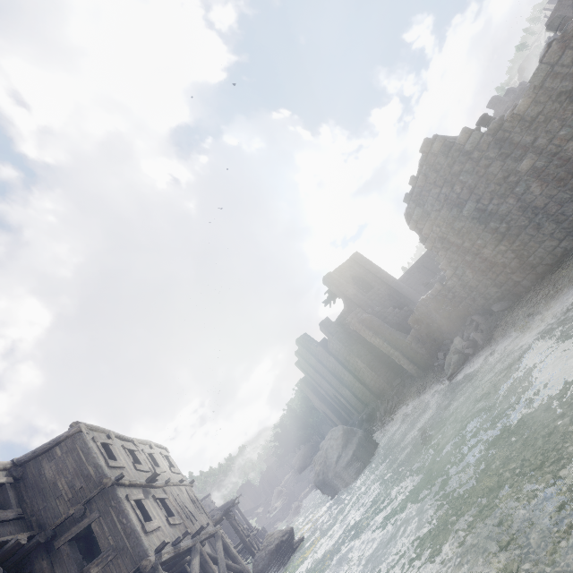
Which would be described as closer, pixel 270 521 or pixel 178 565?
pixel 178 565

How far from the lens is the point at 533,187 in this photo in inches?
428

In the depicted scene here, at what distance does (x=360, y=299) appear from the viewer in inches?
1241

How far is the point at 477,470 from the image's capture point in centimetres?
782

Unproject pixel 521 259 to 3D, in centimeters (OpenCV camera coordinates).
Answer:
(1030, -120, 1255)

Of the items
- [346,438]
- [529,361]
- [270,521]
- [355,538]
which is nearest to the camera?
[529,361]

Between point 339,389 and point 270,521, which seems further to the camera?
point 270,521

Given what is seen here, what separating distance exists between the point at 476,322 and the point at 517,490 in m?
11.1

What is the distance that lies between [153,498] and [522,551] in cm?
1300

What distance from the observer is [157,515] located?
11391 mm

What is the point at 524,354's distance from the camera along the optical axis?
32.8 feet

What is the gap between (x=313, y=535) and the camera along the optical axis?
62.8ft

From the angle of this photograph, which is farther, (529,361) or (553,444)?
(529,361)

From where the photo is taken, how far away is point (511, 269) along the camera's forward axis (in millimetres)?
13086

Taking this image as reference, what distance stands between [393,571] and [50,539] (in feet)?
34.2

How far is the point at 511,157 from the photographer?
10867mm

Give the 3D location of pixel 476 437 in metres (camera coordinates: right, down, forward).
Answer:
(6.20, 4.92, 9.34)

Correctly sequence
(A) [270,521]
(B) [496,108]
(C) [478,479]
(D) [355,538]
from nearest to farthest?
(C) [478,479]
(D) [355,538]
(B) [496,108]
(A) [270,521]

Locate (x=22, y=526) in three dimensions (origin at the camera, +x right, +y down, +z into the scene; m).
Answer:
(-8.36, 7.62, 9.09)

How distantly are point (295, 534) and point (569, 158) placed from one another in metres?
31.4

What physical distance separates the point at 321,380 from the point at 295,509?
16.8 metres

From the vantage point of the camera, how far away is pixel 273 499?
2456 inches

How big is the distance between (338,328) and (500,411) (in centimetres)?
2054
